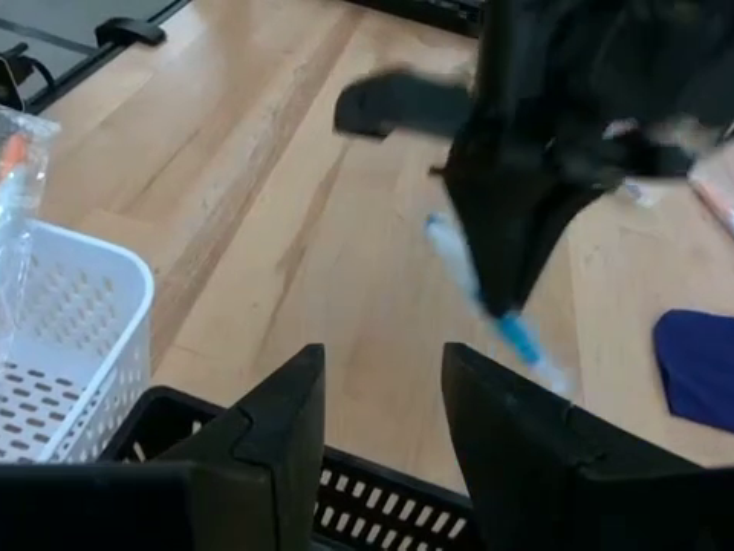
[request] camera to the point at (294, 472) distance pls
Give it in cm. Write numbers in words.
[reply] Seven centimetres
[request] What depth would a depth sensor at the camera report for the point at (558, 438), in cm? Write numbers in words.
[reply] Seven centimetres
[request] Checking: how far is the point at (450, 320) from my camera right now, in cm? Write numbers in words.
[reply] Thirty-two centimetres
